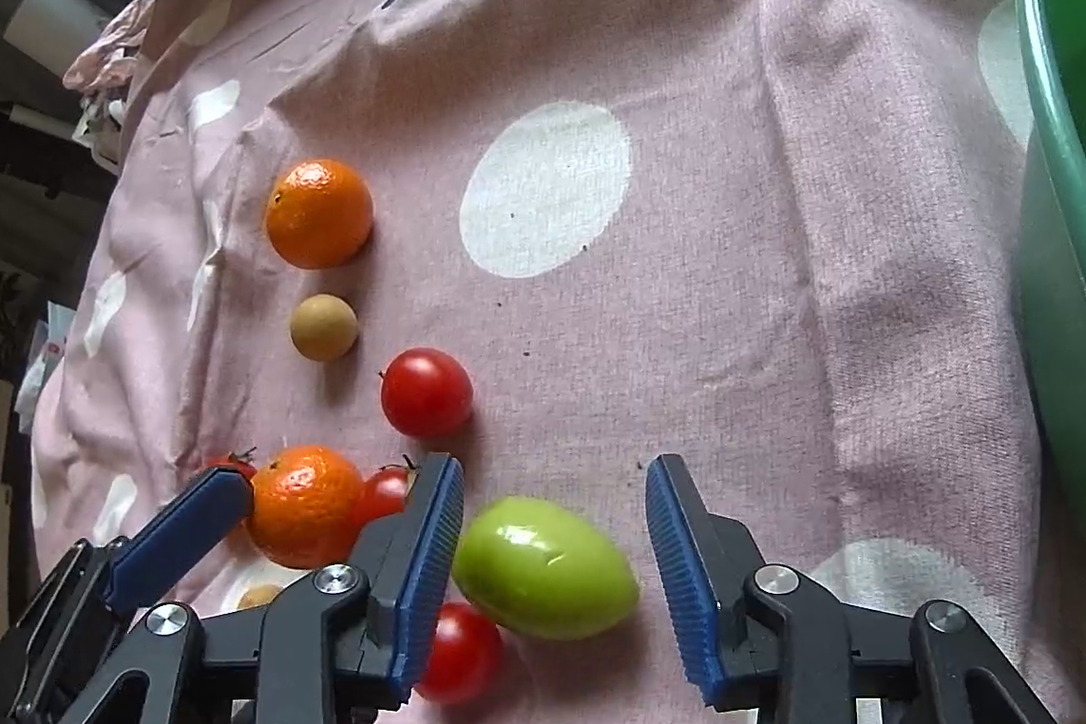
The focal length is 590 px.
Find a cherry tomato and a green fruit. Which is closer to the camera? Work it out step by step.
Cherry tomato: pixel (427, 390), depth ≈ 16.8 cm
Green fruit: pixel (538, 571), depth ≈ 12.2 cm
Compare the depths: 12.2 < 16.8
Closer: green fruit
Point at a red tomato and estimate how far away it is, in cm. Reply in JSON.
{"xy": [469, 648], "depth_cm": 13.4}
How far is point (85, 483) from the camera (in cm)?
29.9
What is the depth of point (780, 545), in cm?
12.2
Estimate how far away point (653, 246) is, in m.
0.174
